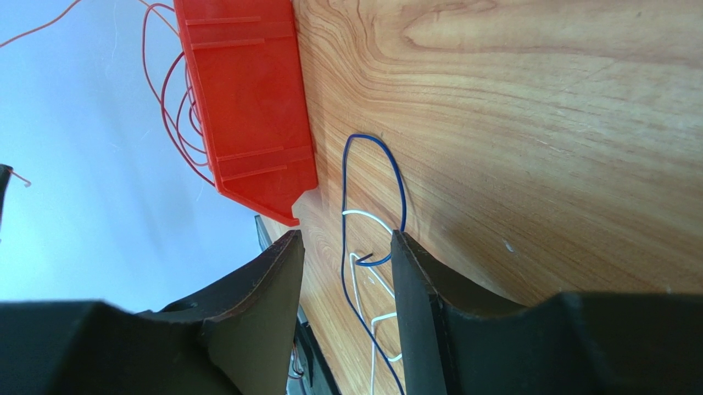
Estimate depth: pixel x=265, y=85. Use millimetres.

260 millimetres.

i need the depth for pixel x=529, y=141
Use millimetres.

96 millimetres.

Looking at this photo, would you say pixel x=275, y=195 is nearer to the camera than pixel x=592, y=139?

No.

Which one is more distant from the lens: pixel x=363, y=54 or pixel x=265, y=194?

Pixel x=265, y=194.

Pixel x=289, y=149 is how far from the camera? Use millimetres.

271 millimetres.

